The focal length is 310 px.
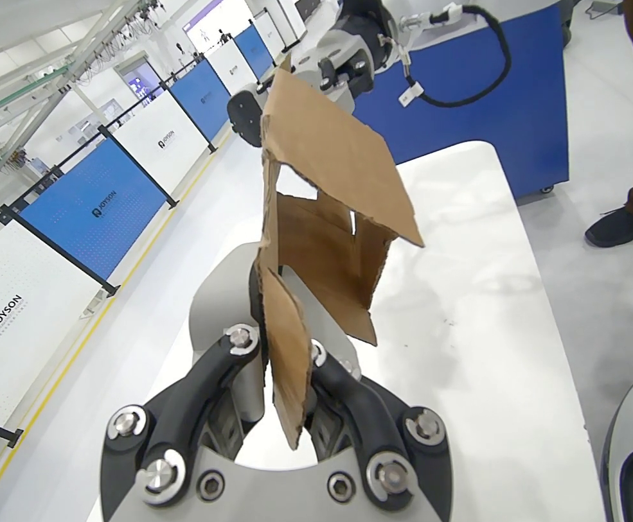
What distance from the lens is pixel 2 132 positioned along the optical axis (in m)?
4.386

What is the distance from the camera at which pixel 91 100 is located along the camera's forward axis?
4921 mm

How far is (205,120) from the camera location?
4.137m

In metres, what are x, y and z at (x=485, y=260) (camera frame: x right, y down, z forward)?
(0.205, -0.001, 0.401)

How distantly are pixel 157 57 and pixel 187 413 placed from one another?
24.084 ft

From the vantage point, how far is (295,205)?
0.179 meters

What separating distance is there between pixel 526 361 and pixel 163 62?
7.261 meters

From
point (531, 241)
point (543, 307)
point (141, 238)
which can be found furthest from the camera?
point (141, 238)

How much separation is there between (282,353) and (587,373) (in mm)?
1053

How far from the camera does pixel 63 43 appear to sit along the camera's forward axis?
15.799ft

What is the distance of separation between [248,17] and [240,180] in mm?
4121

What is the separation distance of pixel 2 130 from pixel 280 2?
5207 millimetres

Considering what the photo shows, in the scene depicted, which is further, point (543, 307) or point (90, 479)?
point (90, 479)

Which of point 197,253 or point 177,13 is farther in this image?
point 177,13

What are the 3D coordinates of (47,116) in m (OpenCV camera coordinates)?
(-4.708, -2.586, 4.731)

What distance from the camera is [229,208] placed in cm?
266.2

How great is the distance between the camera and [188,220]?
2977 millimetres

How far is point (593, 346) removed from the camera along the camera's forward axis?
861 millimetres

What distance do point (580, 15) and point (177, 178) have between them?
3835mm

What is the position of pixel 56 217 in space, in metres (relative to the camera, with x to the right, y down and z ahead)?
(-2.249, -0.385, 2.363)

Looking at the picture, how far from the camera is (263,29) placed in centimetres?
504.5

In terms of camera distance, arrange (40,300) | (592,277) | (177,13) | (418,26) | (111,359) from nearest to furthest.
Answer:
(418,26) → (592,277) → (111,359) → (40,300) → (177,13)

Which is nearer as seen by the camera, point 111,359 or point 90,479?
point 90,479
